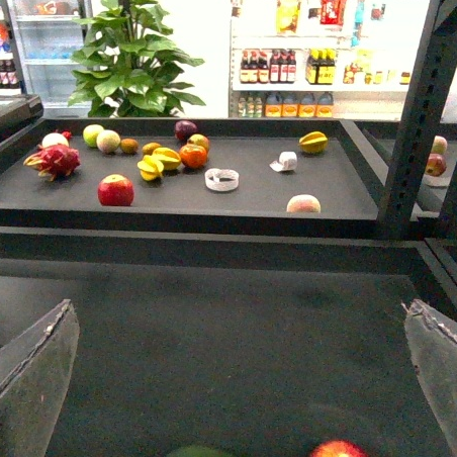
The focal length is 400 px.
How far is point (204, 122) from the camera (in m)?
1.546
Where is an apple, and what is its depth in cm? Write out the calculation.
Position in the image: (114, 188)
Endpoints: (97, 190), (132, 190)
Span in the image = 132 − 97 = 35 px
True span ≈ 9.3 cm
Depth = focal length × true span / span in the image = 400 × 9.3 / 35 = 106.3 cm
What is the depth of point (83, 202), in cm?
111.6
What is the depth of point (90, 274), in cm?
81.9
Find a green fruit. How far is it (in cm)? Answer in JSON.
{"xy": [92, 130], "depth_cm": 147.8}
